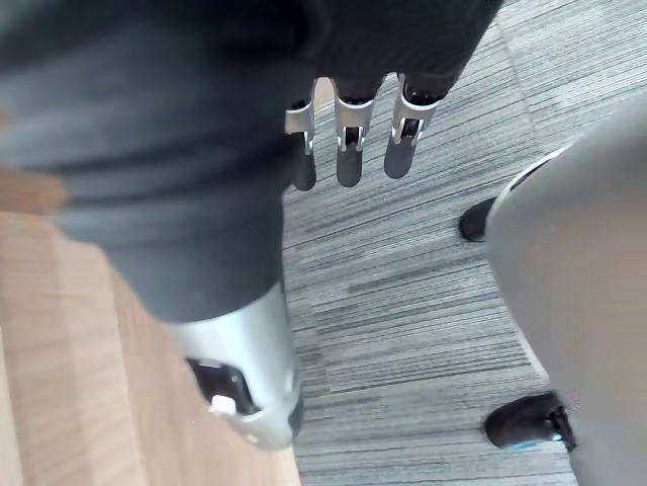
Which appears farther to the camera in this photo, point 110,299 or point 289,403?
point 110,299

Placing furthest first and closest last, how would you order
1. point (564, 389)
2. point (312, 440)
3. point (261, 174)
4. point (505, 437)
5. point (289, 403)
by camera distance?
point (312, 440)
point (505, 437)
point (564, 389)
point (289, 403)
point (261, 174)

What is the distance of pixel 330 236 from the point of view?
2.071 feet

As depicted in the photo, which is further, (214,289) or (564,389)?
(564,389)

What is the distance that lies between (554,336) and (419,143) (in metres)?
0.501

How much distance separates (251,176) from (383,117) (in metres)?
0.611

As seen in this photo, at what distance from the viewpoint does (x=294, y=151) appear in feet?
0.199

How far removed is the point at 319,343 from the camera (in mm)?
636

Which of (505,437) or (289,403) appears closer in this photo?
(289,403)

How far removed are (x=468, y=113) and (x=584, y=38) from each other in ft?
0.649

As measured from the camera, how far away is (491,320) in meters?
0.526

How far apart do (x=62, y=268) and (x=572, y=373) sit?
33.36 inches

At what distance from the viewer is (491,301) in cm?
52.7

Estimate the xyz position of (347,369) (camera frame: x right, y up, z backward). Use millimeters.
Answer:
(66, -229, -614)

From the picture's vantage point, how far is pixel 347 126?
0.462 ft

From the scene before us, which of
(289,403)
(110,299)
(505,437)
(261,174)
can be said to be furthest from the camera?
(110,299)

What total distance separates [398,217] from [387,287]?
0.135m

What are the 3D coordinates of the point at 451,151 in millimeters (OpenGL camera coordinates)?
(246, 185, -550)

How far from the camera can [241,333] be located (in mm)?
67

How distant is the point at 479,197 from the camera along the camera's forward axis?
20.96 inches

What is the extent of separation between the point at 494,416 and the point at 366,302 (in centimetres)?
28.7

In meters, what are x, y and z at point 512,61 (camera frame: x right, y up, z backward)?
(0.335, 0.327, -0.516)

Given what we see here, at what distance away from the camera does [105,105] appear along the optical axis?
0.042 metres
